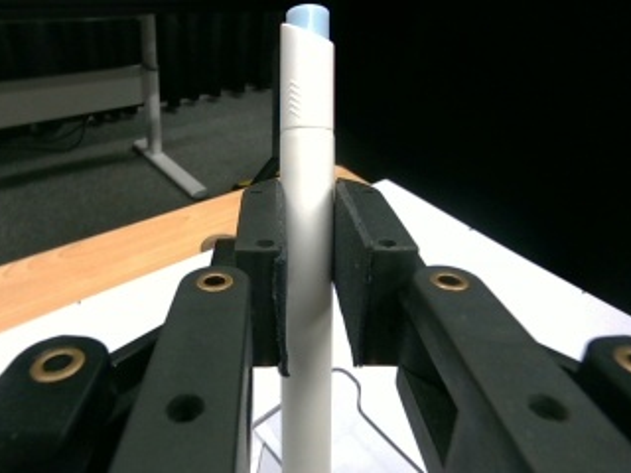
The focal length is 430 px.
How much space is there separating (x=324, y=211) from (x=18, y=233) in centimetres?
155.4

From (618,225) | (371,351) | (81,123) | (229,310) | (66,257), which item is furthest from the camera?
(81,123)

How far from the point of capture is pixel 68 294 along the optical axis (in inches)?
13.90

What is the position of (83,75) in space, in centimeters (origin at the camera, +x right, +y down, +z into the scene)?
(-82.1, -57.1, 144.5)

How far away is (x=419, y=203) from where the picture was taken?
0.541 meters

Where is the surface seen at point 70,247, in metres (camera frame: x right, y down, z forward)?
(-0.240, 0.011, 0.399)

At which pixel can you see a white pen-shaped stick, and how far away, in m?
(306, 245), 0.096 m

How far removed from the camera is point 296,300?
9.5cm

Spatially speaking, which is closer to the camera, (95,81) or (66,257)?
(66,257)

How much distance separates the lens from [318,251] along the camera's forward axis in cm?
9.7

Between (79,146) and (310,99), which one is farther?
(79,146)

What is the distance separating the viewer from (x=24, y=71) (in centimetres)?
160.1

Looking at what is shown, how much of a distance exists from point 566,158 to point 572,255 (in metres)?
0.138

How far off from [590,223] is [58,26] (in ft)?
6.221

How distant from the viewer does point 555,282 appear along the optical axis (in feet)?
1.497

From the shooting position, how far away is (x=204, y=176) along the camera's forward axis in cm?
176.0

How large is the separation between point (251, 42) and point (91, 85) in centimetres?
119.9

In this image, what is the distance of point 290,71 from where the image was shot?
0.091 metres
